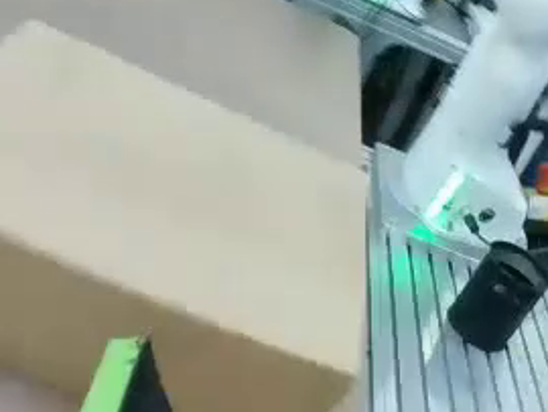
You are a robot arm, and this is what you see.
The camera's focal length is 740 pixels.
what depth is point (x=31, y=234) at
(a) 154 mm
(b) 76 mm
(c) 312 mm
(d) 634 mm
c
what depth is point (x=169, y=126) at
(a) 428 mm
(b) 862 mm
a
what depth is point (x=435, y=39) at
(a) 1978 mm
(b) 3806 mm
a
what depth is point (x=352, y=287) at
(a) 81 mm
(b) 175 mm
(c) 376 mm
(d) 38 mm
c
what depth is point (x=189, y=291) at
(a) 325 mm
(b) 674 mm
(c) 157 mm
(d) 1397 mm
a
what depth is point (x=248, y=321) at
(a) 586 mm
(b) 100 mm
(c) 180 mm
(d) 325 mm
d
